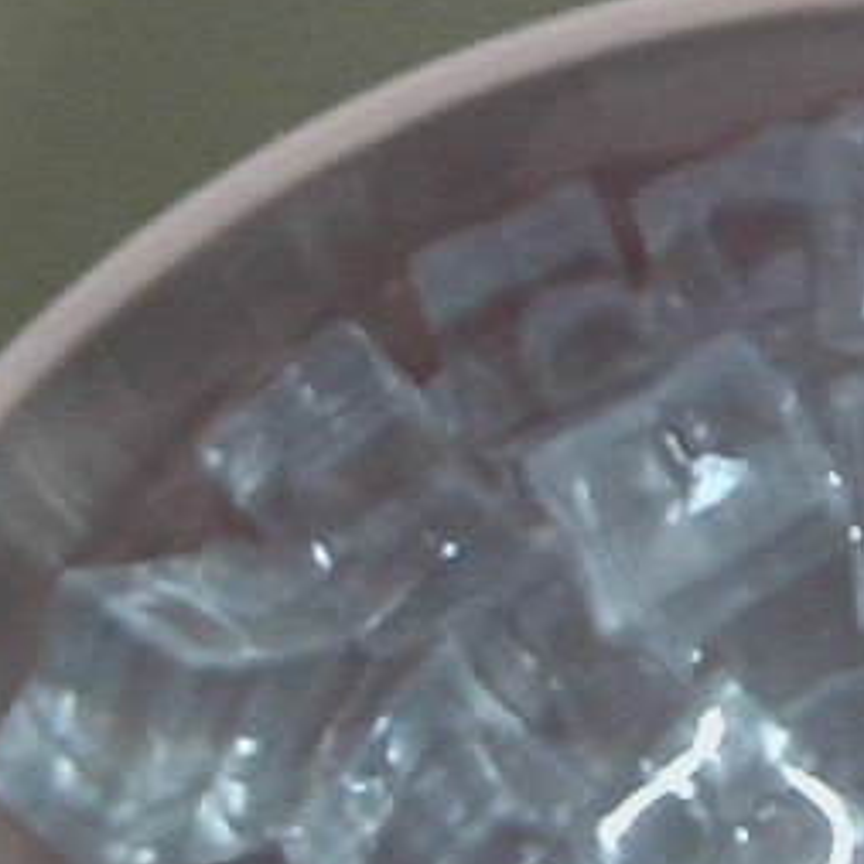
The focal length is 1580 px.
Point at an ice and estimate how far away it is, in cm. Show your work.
Pixel: (182, 688)
Edges: (43, 652), (306, 767)
Span in pixels = √((306 − 43)² + (767 − 652)²) = 287 px
Real span ≈ 2.9 cm
Depth = focal length × real span / span in pixels = 1580 × 2.9 / 287 = 16.0 cm
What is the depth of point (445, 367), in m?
0.158
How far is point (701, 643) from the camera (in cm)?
15.4
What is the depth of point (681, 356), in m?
0.150
